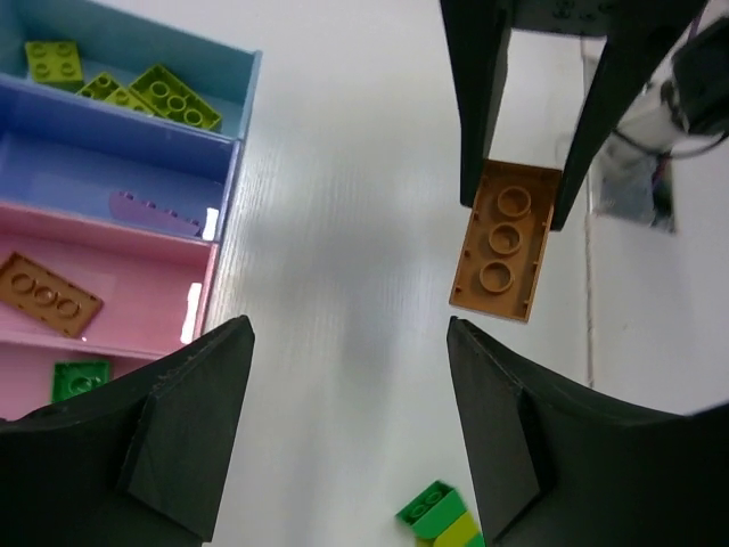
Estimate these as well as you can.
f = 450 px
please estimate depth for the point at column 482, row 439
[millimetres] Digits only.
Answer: 109
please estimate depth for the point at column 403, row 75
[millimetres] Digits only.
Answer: 449
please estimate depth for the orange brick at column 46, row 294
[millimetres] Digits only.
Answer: 303
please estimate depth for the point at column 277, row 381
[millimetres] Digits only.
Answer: 351
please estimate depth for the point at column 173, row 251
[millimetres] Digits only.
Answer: 306
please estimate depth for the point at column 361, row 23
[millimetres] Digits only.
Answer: 446
